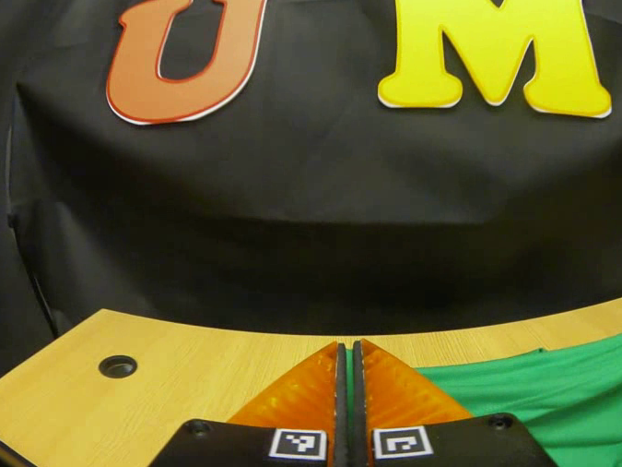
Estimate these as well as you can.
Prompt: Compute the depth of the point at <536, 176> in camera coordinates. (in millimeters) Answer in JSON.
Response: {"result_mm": 288}

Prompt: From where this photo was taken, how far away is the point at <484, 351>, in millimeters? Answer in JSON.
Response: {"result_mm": 306}

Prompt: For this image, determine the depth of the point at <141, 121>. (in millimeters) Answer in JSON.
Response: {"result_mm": 335}

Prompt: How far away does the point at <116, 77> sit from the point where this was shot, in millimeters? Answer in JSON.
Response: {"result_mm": 325}

